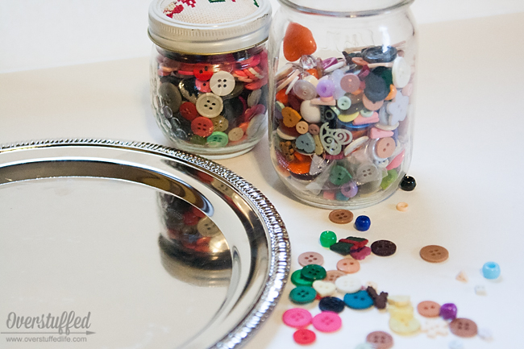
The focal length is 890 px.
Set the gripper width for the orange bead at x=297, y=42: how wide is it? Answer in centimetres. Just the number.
1.8

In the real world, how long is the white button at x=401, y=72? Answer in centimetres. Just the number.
1.7

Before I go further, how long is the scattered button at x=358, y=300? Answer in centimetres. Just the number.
1.4

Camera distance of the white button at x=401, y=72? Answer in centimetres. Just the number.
47.7

